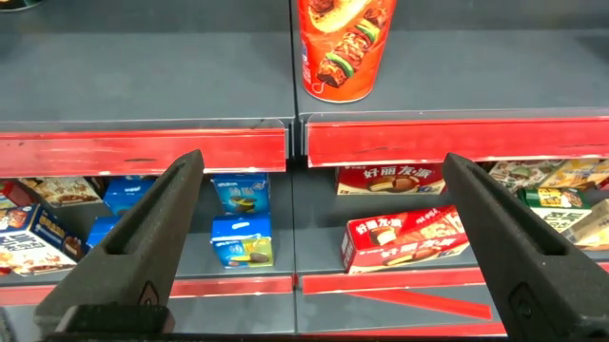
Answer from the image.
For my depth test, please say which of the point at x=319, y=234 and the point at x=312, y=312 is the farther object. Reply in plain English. It's the point at x=312, y=312.
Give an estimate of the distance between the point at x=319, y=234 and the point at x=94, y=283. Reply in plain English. It's about 566 millimeters.
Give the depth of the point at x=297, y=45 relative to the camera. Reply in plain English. About 325 millimeters from the camera.
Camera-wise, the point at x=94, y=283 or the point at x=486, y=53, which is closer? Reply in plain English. The point at x=94, y=283 is in front.
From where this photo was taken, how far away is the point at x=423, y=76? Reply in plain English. Somewhere near 292 millimeters.
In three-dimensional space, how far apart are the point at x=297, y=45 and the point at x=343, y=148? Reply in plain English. roughly 133 millimeters
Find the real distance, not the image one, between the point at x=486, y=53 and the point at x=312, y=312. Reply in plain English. Approximately 707 millimeters.
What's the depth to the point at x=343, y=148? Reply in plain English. It's roughly 269 millimeters from the lens.
